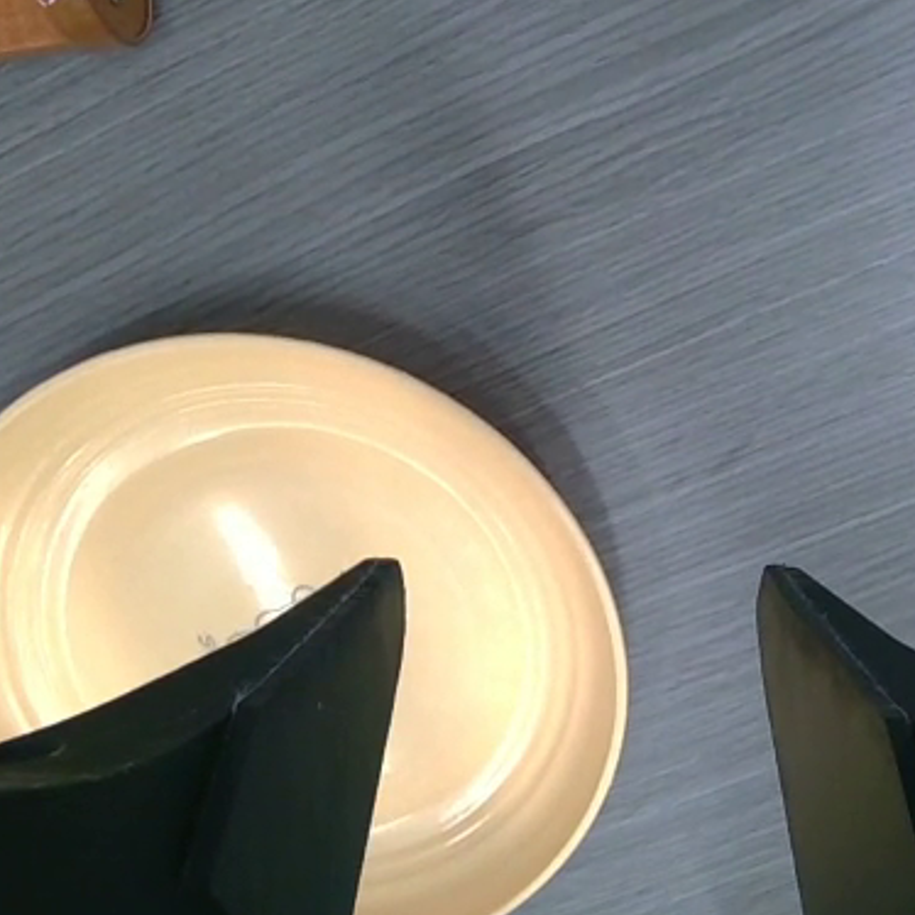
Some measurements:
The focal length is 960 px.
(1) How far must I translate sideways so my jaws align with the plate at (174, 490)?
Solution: 111 mm left
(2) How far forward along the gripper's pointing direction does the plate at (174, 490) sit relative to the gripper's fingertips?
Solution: 78 mm
